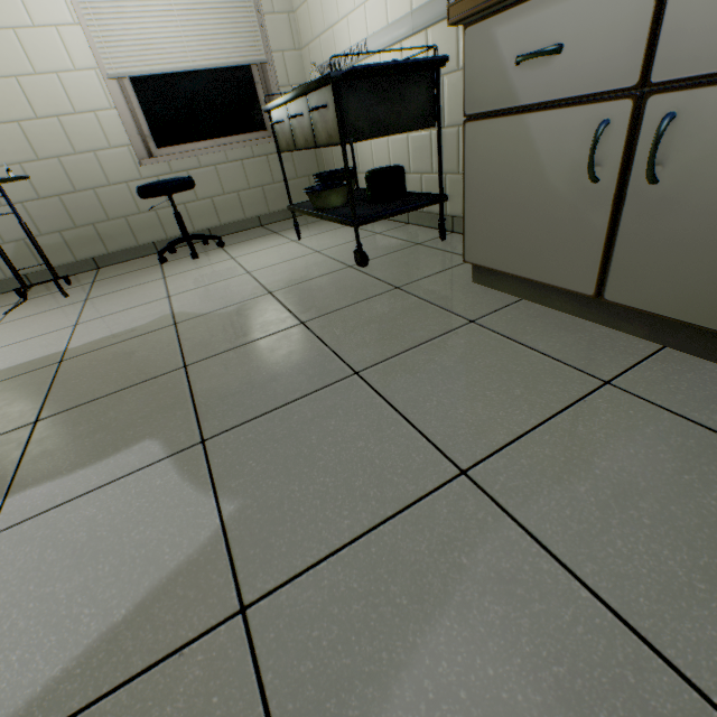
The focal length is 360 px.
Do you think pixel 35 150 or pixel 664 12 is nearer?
pixel 664 12

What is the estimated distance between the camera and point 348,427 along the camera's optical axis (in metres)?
0.97

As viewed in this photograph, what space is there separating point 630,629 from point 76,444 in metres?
1.39

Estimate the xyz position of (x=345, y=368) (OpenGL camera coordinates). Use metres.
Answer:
(-0.04, -0.03, -1.22)

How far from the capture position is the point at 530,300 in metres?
1.41

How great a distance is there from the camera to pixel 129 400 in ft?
4.13

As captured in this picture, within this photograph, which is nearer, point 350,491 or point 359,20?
point 350,491

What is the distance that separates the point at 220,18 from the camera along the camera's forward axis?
113 inches

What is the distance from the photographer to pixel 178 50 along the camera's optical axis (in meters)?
2.83

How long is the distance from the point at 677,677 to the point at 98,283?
3.44m

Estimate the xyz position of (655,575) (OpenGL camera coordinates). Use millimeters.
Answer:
(476, -347, -573)

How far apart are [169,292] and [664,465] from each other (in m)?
2.44

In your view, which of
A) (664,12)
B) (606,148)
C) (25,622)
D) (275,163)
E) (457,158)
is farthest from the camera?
(275,163)

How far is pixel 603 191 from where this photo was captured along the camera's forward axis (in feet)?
3.28

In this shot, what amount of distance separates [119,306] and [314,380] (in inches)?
66.4

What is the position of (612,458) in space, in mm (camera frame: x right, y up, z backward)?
(540, -213, -763)

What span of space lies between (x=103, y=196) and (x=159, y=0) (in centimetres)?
150

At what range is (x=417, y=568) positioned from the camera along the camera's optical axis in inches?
25.1

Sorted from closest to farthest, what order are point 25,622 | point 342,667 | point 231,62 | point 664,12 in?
1. point 342,667
2. point 25,622
3. point 664,12
4. point 231,62

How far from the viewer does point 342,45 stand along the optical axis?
2.70 m

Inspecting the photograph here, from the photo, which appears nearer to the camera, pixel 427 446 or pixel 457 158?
pixel 427 446

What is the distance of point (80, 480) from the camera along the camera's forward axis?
3.16 ft

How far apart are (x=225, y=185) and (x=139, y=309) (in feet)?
6.22
